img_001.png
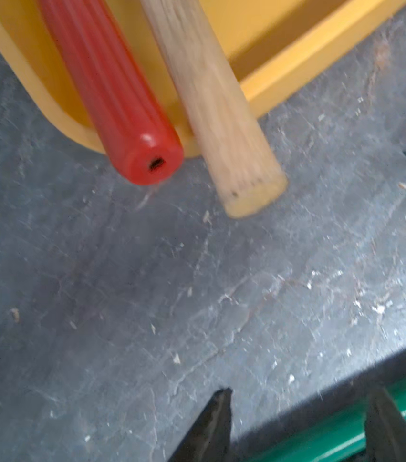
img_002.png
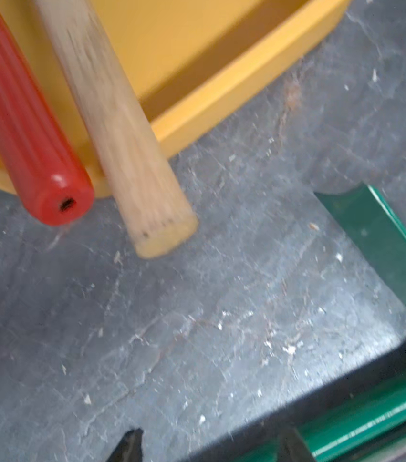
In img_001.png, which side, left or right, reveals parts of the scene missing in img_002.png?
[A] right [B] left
[B]

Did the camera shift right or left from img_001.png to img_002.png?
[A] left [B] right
[B]

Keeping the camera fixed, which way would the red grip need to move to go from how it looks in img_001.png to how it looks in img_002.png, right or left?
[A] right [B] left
[B]

